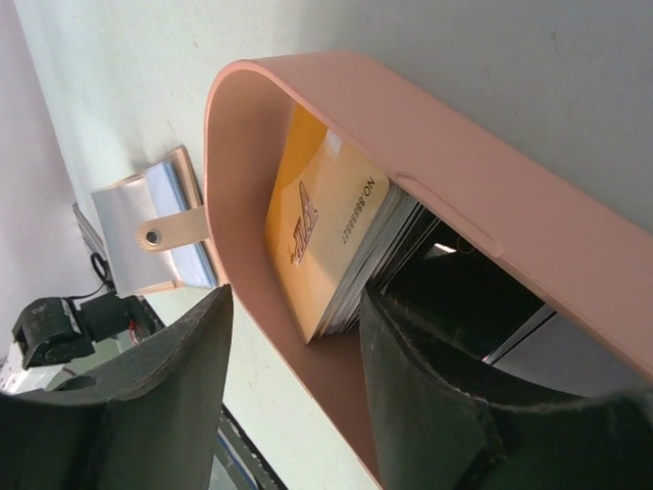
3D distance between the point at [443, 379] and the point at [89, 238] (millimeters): 839
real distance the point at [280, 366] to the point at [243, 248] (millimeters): 130
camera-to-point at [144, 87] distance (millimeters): 308
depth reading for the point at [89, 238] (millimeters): 780
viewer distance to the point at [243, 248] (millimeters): 182
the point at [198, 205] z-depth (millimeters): 291
